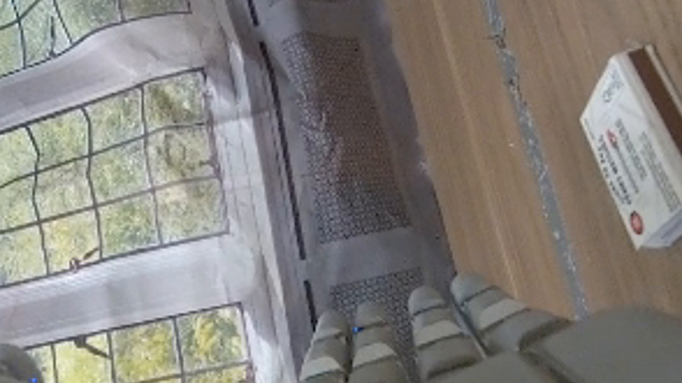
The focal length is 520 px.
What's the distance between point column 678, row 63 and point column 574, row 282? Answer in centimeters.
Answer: It comes to 12.8cm.
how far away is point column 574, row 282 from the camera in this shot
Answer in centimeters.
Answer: It's 27.7cm away.
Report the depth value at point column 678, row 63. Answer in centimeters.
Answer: About 17.8cm from the camera.
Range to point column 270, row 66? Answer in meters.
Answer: It's roughly 0.545m from the lens.
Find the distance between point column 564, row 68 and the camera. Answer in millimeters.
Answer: It's roughly 247mm from the lens.
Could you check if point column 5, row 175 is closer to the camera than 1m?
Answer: yes
